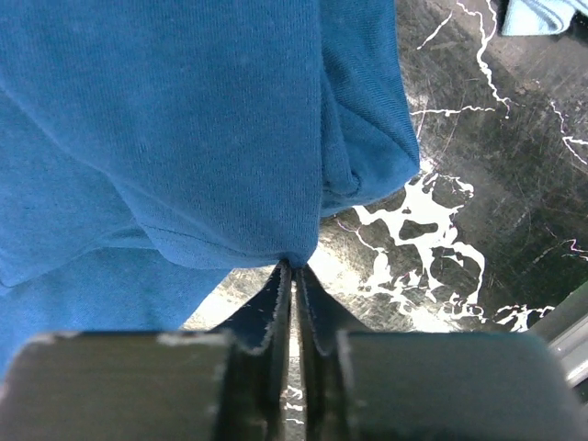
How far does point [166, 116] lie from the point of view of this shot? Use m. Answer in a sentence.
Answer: Point [166, 116] sits about 0.093 m away.
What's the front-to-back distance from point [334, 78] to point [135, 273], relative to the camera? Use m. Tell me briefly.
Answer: by 0.049 m
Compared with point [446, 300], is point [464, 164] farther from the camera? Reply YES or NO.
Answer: NO
